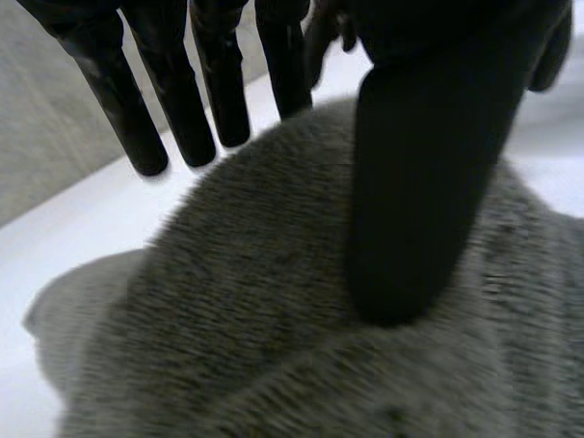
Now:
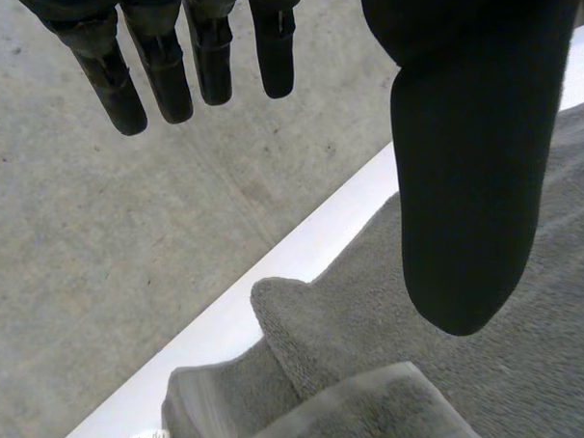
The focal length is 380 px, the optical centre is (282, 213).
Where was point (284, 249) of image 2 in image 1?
[98, 179]
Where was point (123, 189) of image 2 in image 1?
out of view
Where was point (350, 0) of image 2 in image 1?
out of view
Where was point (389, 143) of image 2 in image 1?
hidden
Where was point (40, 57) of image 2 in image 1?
out of view
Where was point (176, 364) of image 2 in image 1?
out of view
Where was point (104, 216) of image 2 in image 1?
out of view
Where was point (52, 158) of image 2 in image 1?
out of view
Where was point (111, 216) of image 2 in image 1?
out of view
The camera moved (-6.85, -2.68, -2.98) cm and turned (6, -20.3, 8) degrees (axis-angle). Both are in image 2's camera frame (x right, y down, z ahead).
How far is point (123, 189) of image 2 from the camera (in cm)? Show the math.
Match in image 1: out of view, so can't triangulate
Depth by eye ~ 61.2 cm
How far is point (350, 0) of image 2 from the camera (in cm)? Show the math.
Match in image 1: out of view, so can't triangulate
Depth by eye ~ 78.6 cm
